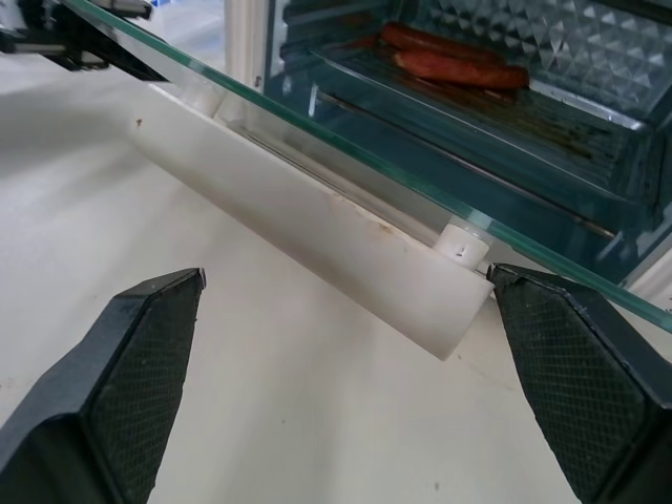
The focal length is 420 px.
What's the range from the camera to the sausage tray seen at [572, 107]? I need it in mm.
It's roughly 347 millimetres from the lens.
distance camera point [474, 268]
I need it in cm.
Looks like 10.6 centimetres.
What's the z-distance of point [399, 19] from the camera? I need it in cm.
Depth: 38.4 centimetres.
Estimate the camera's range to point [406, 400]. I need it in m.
Looks like 0.196 metres.
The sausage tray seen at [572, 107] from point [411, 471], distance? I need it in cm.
The distance is about 32.6 centimetres.
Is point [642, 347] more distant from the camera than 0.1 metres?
No.
